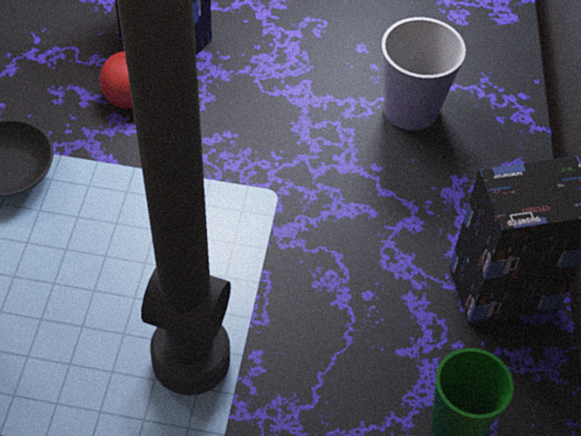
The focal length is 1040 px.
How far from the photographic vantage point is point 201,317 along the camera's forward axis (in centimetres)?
87.0

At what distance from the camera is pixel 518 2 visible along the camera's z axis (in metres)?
1.295

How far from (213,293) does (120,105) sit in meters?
0.354

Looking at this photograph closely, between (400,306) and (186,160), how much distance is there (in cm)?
39.9

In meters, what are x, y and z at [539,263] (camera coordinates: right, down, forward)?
(0.225, 0.041, 0.955)

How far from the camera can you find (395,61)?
3.807 feet

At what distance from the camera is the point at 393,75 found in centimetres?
110.1

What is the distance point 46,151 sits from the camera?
110.9 centimetres

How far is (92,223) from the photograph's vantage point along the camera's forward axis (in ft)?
3.537

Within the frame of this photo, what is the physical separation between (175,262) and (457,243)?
334 millimetres

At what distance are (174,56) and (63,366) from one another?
0.459 m

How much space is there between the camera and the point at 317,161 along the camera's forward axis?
113.8 centimetres

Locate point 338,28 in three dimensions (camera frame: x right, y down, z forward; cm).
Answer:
(5.8, -22.8, 125.8)

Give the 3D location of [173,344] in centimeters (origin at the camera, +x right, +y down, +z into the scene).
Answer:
(-10.4, 11.3, 92.8)

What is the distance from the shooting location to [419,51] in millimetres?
1160

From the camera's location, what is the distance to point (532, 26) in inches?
50.05
